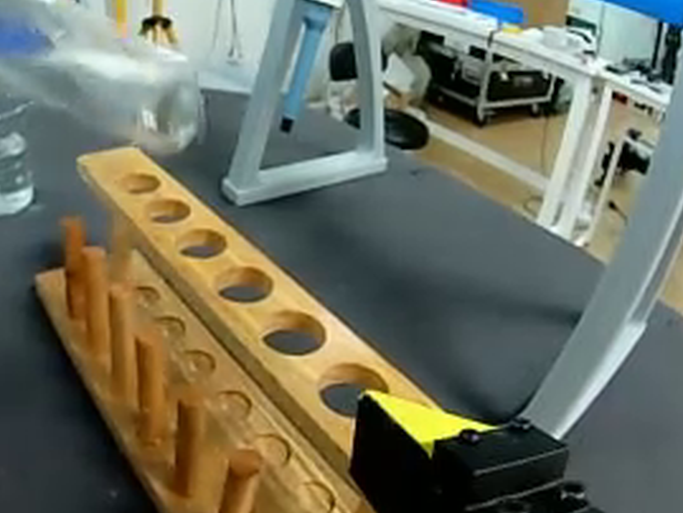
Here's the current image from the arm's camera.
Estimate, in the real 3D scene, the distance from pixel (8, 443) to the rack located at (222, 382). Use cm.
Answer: I'd say 10.3 cm.
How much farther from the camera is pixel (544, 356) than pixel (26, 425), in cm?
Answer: About 11.2 cm further away.
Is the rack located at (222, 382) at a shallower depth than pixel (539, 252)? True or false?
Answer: true
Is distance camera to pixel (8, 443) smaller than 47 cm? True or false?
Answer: true
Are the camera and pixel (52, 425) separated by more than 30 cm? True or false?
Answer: false
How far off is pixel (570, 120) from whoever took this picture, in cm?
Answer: It's 168.7 cm away.
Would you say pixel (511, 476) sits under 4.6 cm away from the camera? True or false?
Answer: false
